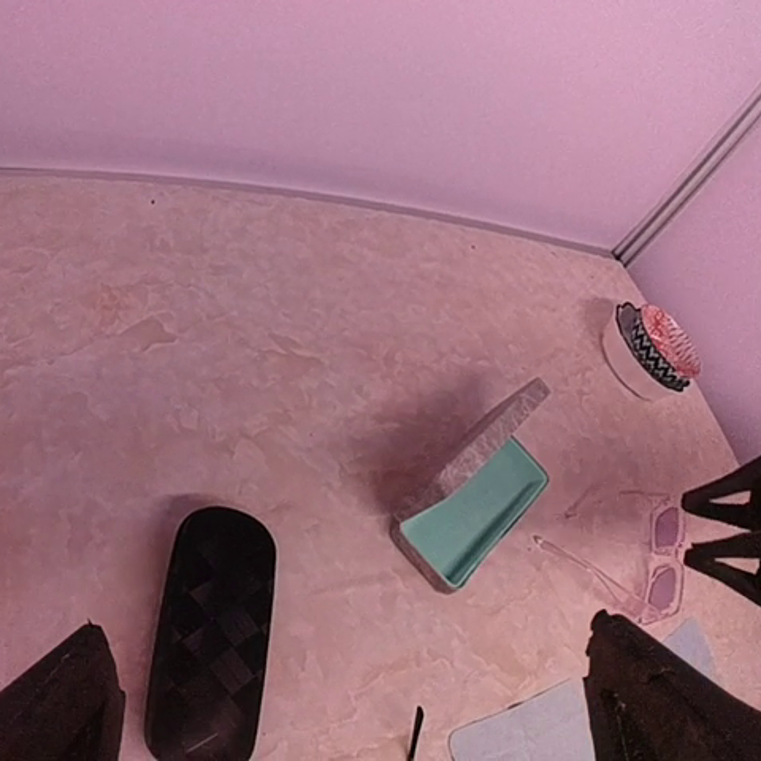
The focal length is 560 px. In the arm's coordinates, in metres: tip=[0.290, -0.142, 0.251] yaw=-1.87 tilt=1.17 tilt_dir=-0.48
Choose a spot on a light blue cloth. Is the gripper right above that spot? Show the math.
Light blue cloth: pixel (546, 728)
Spot straight below the gripper: (188, 719)
Error right in the image ≈ 0.263 m
Error up in the image ≈ -0.006 m
Image right, in the arm's axes = (cos(yaw), sin(yaw)) = (cos(-1.87), sin(-1.87)) = (-0.295, -0.956)
Image up, in the arm's axes = (-sin(yaw), cos(yaw)) = (0.956, -0.295)
Move = error right * image right + error up * image up = 0.263 * (-0.295, -0.956) + (-0.006) * (0.956, -0.295) = (-0.083, -0.250) m
Goal = tip + move = (0.290, -0.142) + (-0.083, -0.250) = (0.207, -0.392) m
Length of the move = sqrt((-0.083)^2 + (-0.250)^2) = 0.263 m
Lined up (within 0.02 m)? 0.263 >= 0.02, so no
